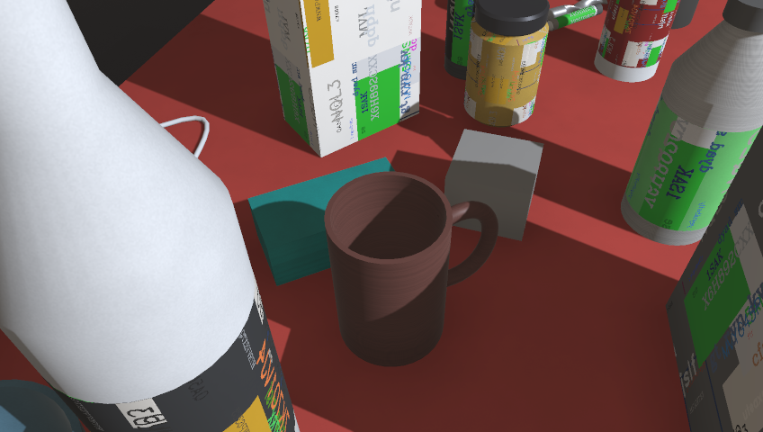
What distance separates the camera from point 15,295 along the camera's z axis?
0.15 metres

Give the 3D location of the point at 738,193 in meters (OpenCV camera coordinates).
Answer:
(0.175, -0.011, 0.295)

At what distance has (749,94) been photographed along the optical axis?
0.33 meters

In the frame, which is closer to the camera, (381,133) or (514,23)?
(514,23)

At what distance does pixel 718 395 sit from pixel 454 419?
0.436 ft

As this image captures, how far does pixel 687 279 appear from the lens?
13.69 inches

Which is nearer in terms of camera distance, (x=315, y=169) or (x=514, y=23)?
(x=514, y=23)

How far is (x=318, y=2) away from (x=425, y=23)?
25.8 centimetres

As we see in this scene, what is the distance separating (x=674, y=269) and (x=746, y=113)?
0.11 metres

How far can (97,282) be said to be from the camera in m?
0.15

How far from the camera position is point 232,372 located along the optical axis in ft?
0.67

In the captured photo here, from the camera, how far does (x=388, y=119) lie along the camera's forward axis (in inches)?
20.00

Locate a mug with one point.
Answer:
(404,290)

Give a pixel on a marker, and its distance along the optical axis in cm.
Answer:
(575, 16), 61.9 cm

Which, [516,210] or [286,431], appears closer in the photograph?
[286,431]

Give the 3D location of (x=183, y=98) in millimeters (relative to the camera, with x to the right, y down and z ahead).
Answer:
(-183, -108, 554)

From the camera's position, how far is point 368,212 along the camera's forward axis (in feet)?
1.14

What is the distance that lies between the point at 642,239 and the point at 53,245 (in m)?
0.38

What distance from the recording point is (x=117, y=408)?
0.18 m
